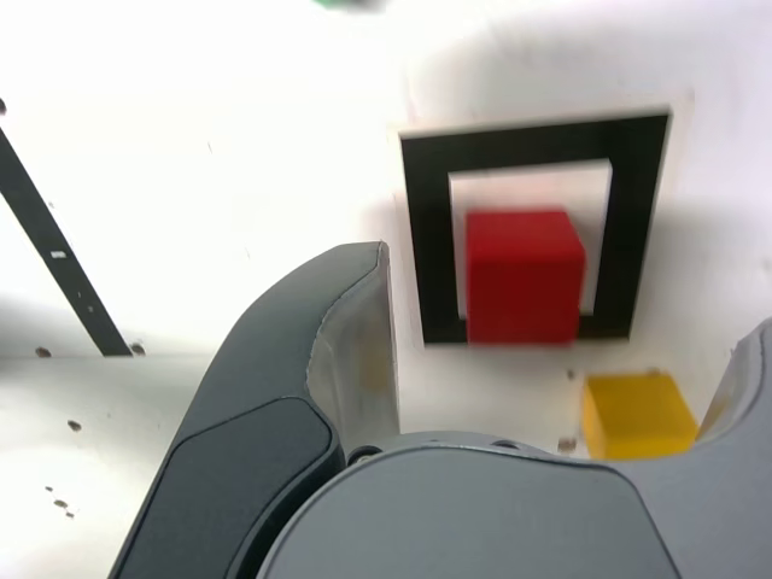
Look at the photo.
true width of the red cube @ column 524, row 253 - 40 mm
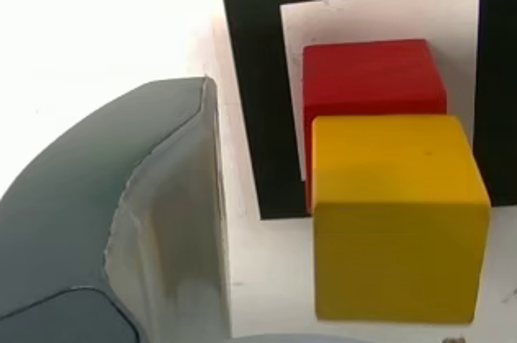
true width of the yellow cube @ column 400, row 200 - 39 mm
